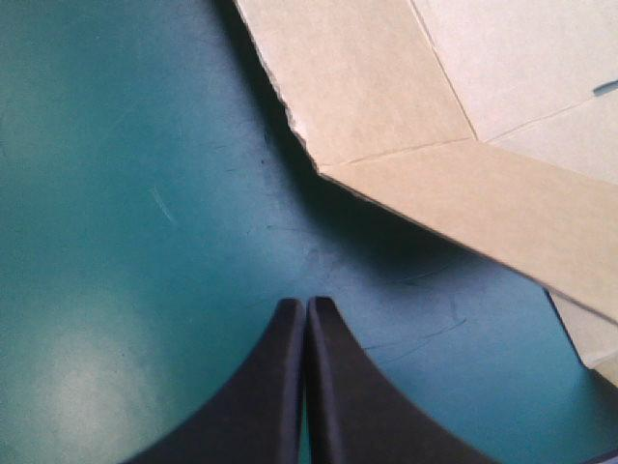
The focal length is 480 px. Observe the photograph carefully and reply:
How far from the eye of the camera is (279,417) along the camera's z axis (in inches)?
2.70

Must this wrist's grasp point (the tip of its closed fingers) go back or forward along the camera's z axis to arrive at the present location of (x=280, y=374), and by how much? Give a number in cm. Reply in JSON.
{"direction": "back", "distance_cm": 3.9}

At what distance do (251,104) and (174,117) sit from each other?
3.5 cm

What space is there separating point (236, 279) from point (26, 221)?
0.091 metres

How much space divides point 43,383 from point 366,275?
135 millimetres

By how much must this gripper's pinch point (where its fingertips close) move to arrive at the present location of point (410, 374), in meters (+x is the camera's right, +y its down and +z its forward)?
(0.040, 0.035, 0.071)

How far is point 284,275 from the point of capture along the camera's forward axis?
199 mm

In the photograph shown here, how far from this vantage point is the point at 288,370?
0.272 ft

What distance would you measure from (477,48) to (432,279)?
0.354 feet

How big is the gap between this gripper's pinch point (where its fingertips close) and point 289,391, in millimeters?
44

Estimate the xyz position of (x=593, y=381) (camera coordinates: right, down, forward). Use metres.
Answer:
(0.114, 0.069, 0.192)

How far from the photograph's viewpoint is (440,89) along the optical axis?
215 mm

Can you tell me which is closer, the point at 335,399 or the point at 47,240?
the point at 335,399

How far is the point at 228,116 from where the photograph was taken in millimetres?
213

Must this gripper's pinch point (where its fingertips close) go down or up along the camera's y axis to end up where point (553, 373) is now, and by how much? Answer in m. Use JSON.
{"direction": "down", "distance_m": 0.034}

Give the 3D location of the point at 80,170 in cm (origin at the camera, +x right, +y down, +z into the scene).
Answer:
(-9.7, -1.6, 20.7)

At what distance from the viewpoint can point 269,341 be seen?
0.305 feet

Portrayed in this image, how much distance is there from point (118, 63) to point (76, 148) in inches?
1.69

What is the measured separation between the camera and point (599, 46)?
0.221 meters

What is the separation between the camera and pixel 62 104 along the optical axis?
0.213m

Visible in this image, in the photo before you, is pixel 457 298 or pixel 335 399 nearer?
pixel 335 399

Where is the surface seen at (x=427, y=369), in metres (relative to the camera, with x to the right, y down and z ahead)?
(0.049, 0.065, 0.192)

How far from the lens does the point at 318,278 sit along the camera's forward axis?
19.8 cm

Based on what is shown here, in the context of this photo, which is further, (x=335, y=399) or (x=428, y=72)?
(x=428, y=72)

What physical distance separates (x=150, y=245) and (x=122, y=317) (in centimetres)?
3.1
